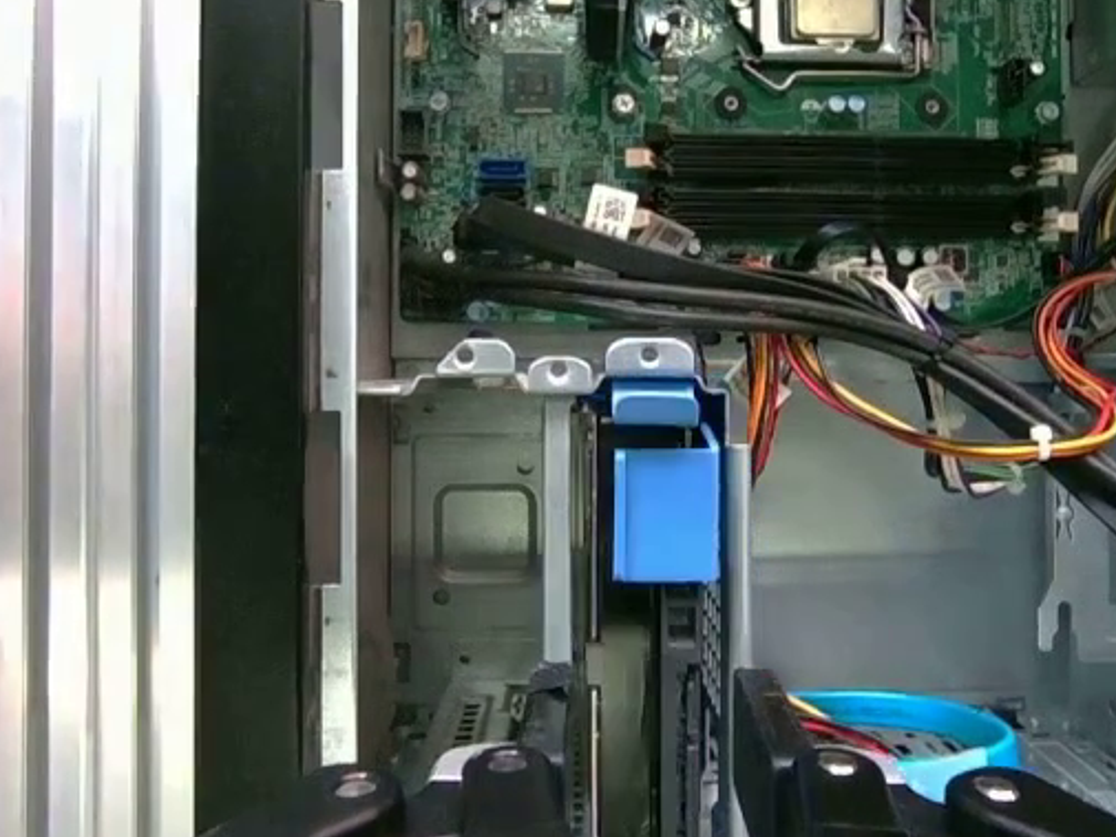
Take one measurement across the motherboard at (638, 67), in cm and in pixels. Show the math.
Actual size ≈ 24.4 cm
Opposite edges: (398, 67), (1061, 67)
Apparent size = 1061 − 398 = 663 px
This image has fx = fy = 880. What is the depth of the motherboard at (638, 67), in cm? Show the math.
Distance = focal length × actual size / apparent size = 880 × 24.4 / 663 = 32.4 cm
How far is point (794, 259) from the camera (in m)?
0.30
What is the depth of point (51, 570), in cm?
32.0
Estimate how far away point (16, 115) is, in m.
0.32
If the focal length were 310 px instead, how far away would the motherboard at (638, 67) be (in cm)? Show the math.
Distance = focal length × actual size / apparent size = 310 × 24.4 / 663 = 11.4 cm
